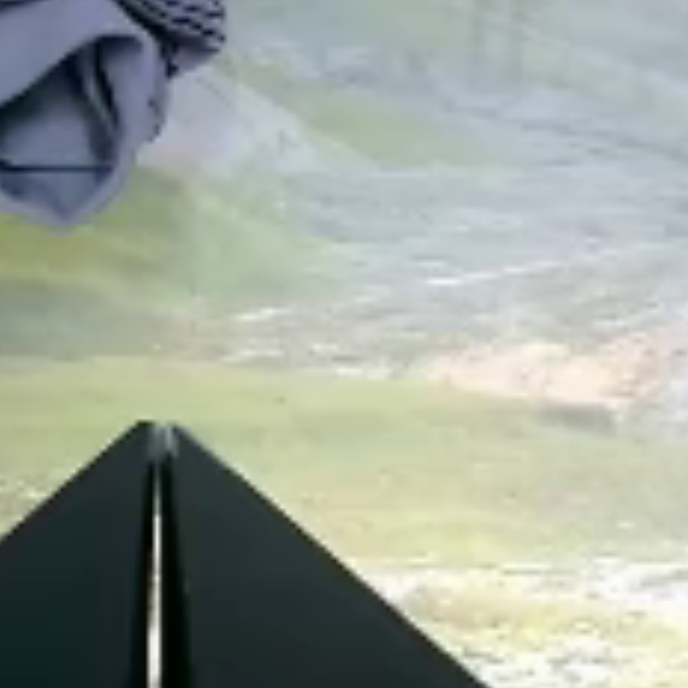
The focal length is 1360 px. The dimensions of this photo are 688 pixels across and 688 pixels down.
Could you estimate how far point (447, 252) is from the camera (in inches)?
21.57

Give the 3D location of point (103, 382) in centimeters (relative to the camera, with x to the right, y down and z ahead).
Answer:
(-9.3, 1.5, 52.2)

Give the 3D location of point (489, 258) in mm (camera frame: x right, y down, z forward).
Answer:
(56, -34, 545)

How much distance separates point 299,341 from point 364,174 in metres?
0.09

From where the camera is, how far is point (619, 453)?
49.2 centimetres

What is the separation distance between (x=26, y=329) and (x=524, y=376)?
0.20 metres

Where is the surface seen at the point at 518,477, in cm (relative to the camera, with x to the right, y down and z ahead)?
(6.0, 4.6, 48.8)

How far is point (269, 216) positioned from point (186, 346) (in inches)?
2.83

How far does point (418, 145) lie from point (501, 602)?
0.683ft

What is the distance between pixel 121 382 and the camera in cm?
52.2

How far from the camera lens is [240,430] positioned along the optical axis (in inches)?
19.93

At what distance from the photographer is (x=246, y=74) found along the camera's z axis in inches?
24.21

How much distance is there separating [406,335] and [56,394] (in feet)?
0.45

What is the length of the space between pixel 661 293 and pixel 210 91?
0.22 m

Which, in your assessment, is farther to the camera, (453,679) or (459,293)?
(459,293)

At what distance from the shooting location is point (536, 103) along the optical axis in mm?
591

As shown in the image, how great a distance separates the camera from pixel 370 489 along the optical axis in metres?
0.49

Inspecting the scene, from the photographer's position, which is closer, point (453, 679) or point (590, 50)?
point (453, 679)

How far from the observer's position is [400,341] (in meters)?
0.53

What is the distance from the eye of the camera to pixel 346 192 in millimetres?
570

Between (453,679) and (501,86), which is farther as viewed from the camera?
(501,86)
